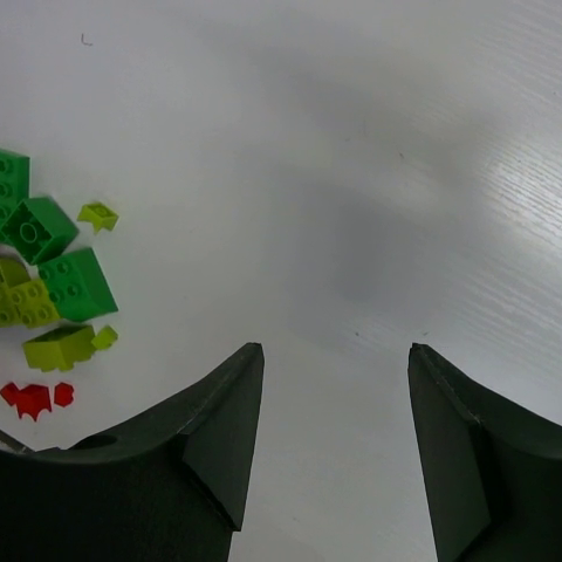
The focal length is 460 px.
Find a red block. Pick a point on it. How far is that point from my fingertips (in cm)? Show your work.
Where the fingertips would meet: pixel (334, 353), depth: about 14.9 cm
Red block: pixel (32, 398), depth: about 34.6 cm
Ahead = object depth - fingertip depth = 34.6 - 14.9 = 19.7 cm
Right of the fingertips: about -23.4 cm
Down from the fingertips: about 6.4 cm
Total distance = sqrt(ahead^2 + right^2 + down^2) = sqrt(19.7^2 + (-23.4)^2 + 6.4^2) = 31.3 cm
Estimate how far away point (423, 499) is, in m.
0.30
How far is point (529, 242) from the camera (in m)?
0.25
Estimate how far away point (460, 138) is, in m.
0.24
